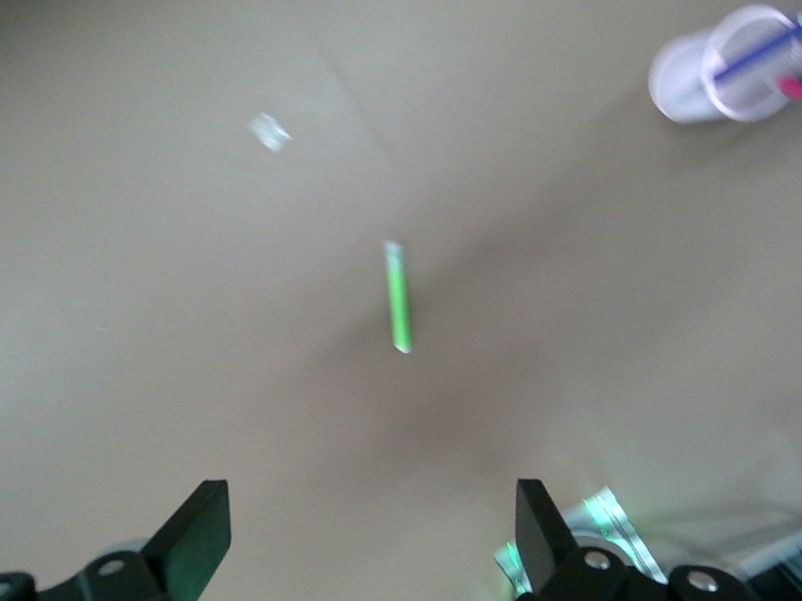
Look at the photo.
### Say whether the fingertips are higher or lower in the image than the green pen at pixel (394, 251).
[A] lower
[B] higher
[A]

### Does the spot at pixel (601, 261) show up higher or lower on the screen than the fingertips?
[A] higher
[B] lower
[A]

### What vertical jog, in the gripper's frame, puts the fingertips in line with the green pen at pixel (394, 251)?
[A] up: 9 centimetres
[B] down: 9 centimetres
[A]

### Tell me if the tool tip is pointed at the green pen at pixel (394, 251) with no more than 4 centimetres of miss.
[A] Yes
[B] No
[B]

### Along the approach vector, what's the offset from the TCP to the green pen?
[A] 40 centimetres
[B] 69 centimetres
[A]

